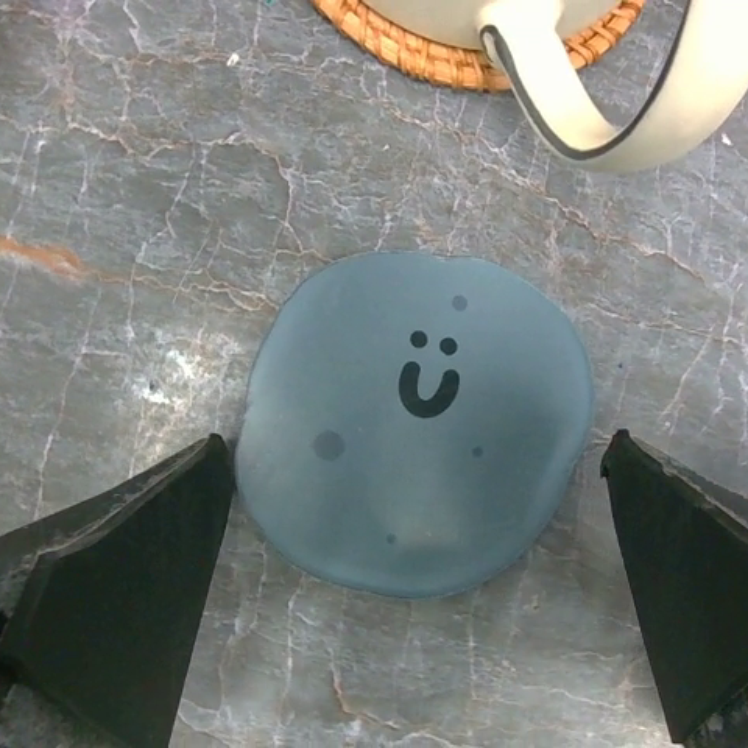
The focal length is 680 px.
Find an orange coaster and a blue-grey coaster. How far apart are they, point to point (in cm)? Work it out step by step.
Orange coaster: at (449, 66), depth ~ 16.9 cm
Blue-grey coaster: at (421, 401), depth ~ 16.5 cm
Difference across the image ~ 8.4 cm
Depth difference = 16.9 - 16.5 = 0.4 cm
Straight-line distance = sqrt(difference across the image**2 + depth difference**2) = sqrt(8.4**2 + 0.4**2) = 8.4 cm
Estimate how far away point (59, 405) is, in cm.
15.1
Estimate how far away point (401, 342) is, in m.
0.165
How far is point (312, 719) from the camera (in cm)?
15.3
